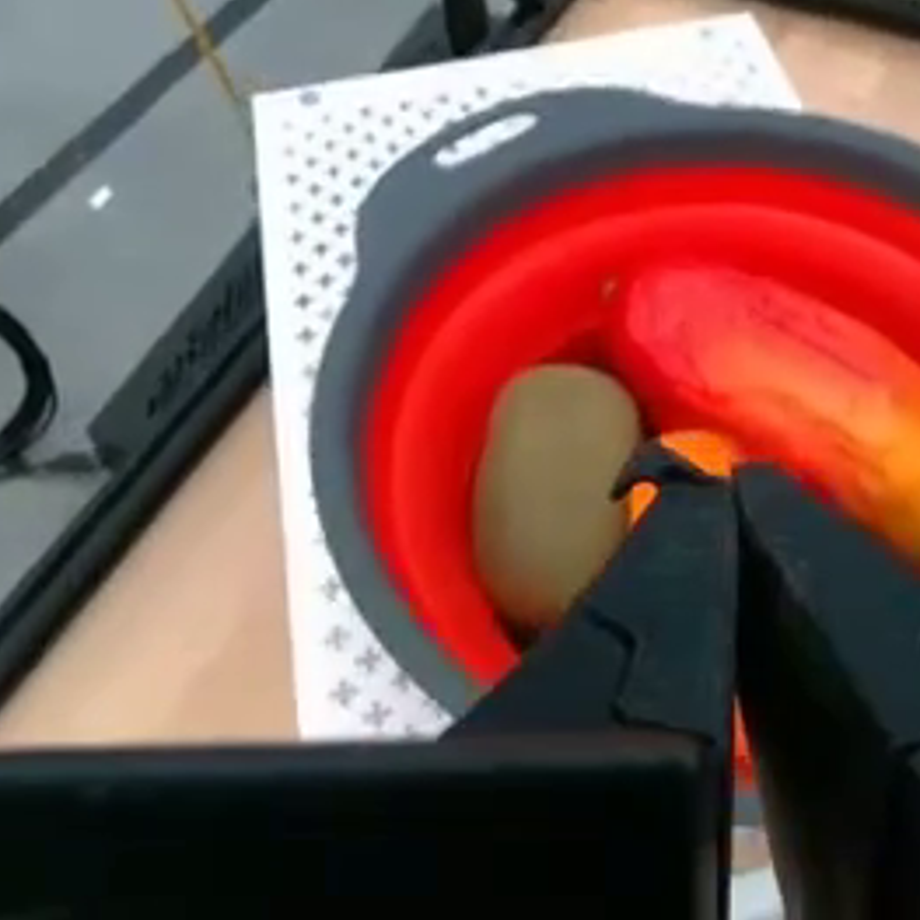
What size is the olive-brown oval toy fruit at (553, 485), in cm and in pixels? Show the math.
True span ≈ 7.0 cm
Opposite edges: (531, 628), (572, 365)
Span in pixels = √((572 - 531)² + (628 - 365)²) = 266 px
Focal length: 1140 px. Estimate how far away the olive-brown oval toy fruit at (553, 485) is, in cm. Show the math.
Distance from the camera = focal length · true span / span in pixels = 1140 · 7.0 / 266 = 30.0 cm
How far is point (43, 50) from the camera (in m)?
2.11
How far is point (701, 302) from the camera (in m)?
0.31
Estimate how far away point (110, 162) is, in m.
1.91
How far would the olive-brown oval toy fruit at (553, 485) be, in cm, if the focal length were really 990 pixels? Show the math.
Distance from the camera = focal length · true span / span in pixels = 990 · 7.0 / 266 = 26.1 cm
